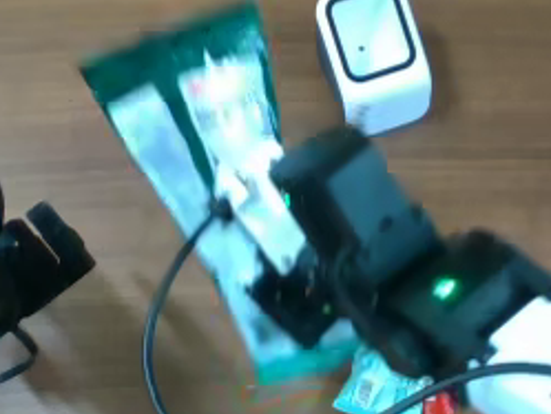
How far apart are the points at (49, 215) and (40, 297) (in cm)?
6.8
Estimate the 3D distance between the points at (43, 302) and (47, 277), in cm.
2.0
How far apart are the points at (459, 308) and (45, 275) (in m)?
0.398
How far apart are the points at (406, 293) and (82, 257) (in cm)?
36.8
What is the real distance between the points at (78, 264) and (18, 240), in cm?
5.0
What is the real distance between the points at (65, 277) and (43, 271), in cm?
1.8
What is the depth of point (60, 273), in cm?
79.2
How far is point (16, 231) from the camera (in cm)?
78.6
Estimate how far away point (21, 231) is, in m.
0.785
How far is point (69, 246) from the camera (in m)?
0.806
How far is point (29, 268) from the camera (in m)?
0.791
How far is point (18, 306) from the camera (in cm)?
78.0
